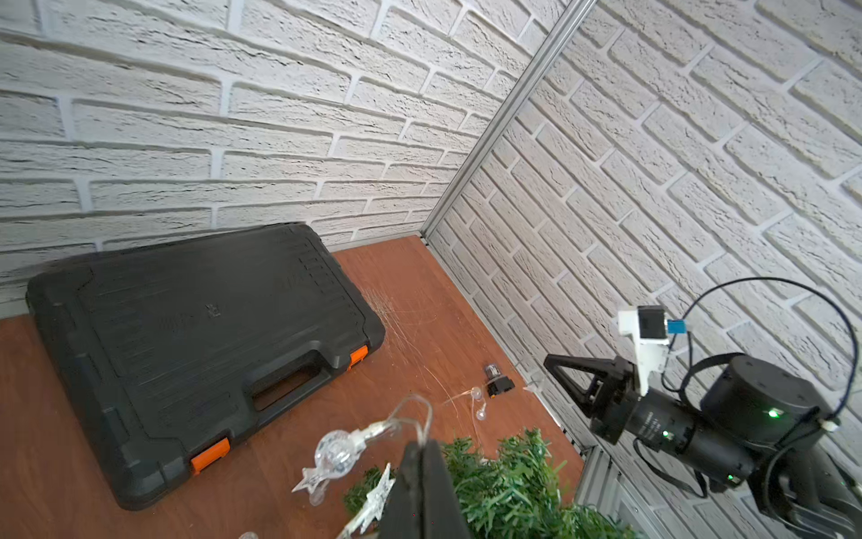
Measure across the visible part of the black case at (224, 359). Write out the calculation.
True size: about 28.4 cm
Edge pixels: (170, 243), (257, 429)
Size in pixels = sqrt((257 - 170)^2 + (429 - 243)^2) = 205 px
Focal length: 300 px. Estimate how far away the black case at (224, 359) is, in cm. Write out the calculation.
Depth = focal length * true size / size in pixels = 300 * 28.4 / 205 = 41.6 cm
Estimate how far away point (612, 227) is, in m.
0.65
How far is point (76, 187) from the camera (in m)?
0.34
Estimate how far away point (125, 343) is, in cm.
34.3
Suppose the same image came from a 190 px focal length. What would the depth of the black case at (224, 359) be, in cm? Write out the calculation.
Depth = focal length * true size / size in pixels = 190 * 28.4 / 205 = 26.3 cm
